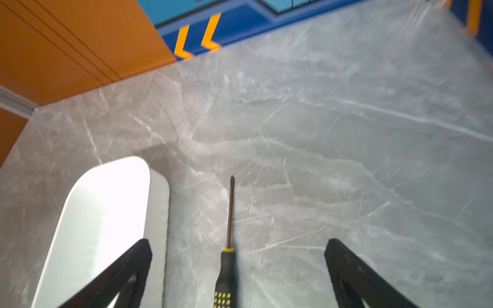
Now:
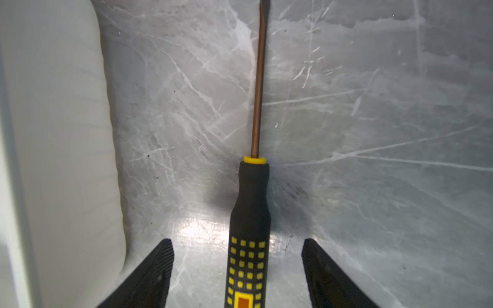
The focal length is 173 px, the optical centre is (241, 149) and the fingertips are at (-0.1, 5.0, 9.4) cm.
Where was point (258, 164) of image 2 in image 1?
[230, 252]
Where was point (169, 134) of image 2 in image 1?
[191, 239]
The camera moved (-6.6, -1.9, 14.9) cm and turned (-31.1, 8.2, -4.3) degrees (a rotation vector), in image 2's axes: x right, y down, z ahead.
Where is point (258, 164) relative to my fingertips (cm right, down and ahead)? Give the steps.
Same point in image 1: (230, 252)
Lens distortion: small
Without the rotation = (230, 252) rotated by (31.1, -8.2, 4.3) degrees = (204, 147)
Shift in x = 204 − 258 = -54 px
Pixels from centre = 204 − 241 = -37 px
Depth = (focal length × move right − pixels from centre × move ahead) ÷ shift = (173 × (-6.6) − (-37) × 14.9) ÷ (-54) = (-1141.8 − (-551.3)) ÷ (-54) = -590.5 ÷ (-54) = 10.9 cm
Right of the camera = (x − centre x) × depth ÷ focal length = (258 − 241) × 10.9 ÷ 173 = 1.1 cm
Down from the camera = (y − centre y) × depth ÷ focal length = (164 − 149) × 10.9 ÷ 173 = 0.9 cm
Offset = (right, down, depth) − fingertips = (1.1, 0.9, 10.9) − (-0.1, 5.0, 9.4) = (1.2, -4.1, 1.5) cm
Would closing now pinch that exact spot? no
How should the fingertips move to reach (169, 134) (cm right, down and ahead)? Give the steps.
Same point in image 1: (191, 239)
Lens distortion: small
Without the rotation = (191, 239) rotated by (31.1, -8.2, 4.3) degrees = (167, 135)
Shift in x = 167 − 169 = -2 px, too small to triangulate
Depth by eye ≈ 12.4 cm
Right of the camera = (x − centre x) × depth ÷ focal length = (169 − 241) × 12.4 ÷ 173 = -5.2 cm
Down from the camera = (y − centre y) × depth ÷ focal length = (134 − 149) × 12.4 ÷ 173 = -1.1 cm
Offset = (right, down, depth) − fingertips = (-5.2, -1.1, 12.4) − (-0.1, 5.0, 9.4) = (-5.1, -6.1, 3.0) cm
Would closing now pinch that exact spot? no
